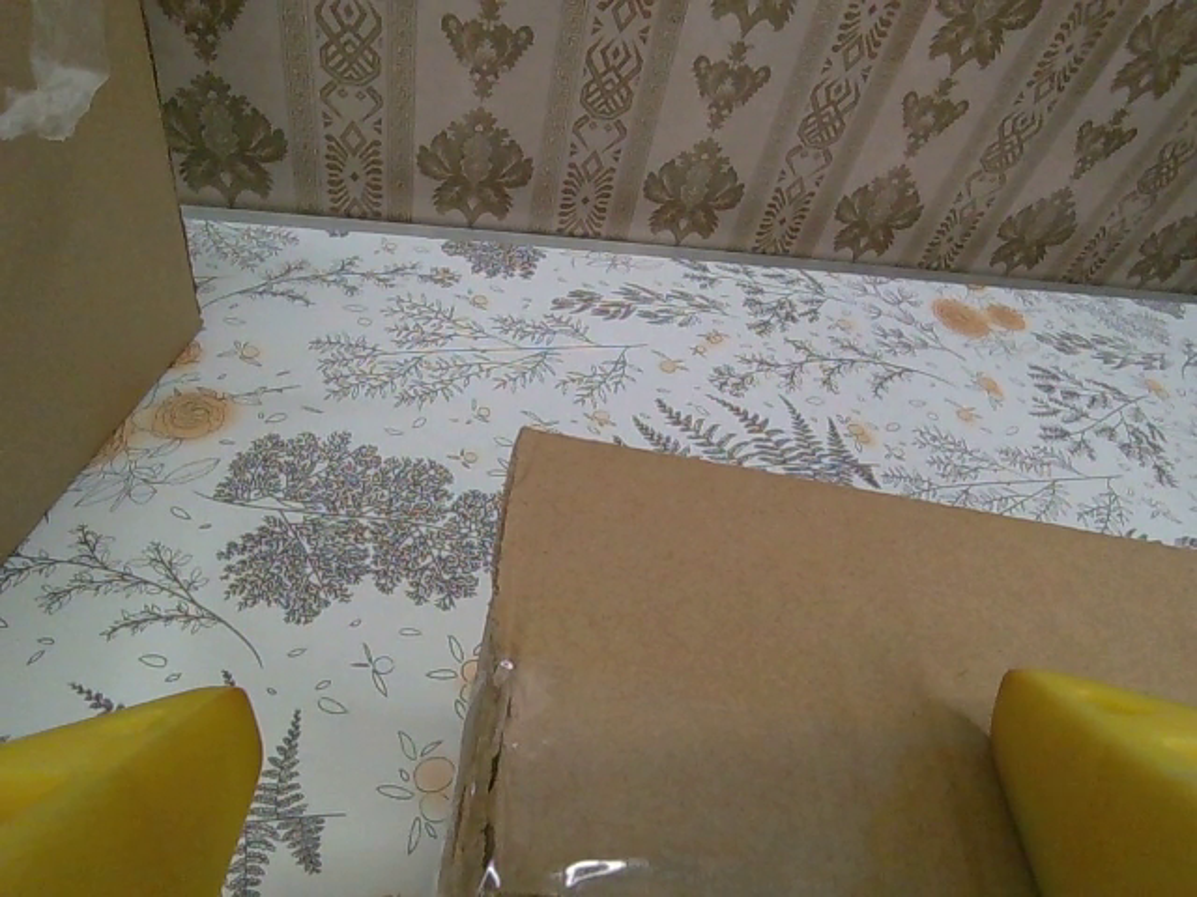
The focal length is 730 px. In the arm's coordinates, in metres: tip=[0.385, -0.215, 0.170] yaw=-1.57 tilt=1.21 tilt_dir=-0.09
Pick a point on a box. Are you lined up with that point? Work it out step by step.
Box: at (745, 664)
Where the gripper would land if lowered vertically: (618, 716)
Gap right in the picture ≈ 0.013 m
Gap up in the picture ≈ 0.004 m
Picture right, in the arm's axes = (cos(yaw), sin(yaw)) = (cos(-1.57), sin(-1.57)) = (0.001, -1.000)
Picture up, in the arm's axes = (-sin(yaw), cos(yaw)) = (1.000, 0.001)
Move = gap right × picture right + gap up × picture up = 0.013 × (0.001, -1.000) + 0.004 × (1.000, 0.001) = (0.004, -0.013) m
Target = tip + move = (0.385, -0.215) + (0.004, -0.013) = (0.389, -0.228) m
Distance to move = √(0.004² + (-0.013)²) = 0.014 m
Lined up (within 0.02 m)? 0.014 < 0.02, so yes
